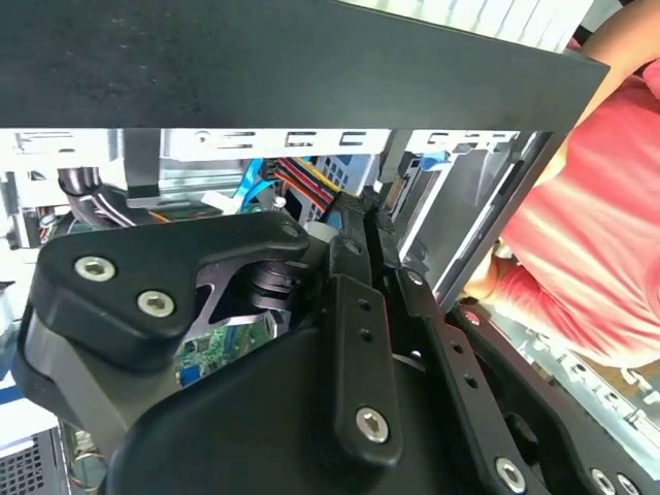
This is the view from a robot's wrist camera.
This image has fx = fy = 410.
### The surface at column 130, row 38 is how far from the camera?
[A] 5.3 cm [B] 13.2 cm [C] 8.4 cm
[C]

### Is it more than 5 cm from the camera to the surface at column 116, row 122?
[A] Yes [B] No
[A]

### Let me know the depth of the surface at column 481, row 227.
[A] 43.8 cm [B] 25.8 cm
[B]

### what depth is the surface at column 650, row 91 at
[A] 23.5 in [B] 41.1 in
[A]

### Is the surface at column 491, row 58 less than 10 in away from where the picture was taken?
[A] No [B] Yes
[B]

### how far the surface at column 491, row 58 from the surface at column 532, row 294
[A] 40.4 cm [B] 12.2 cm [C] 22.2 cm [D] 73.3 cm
[D]

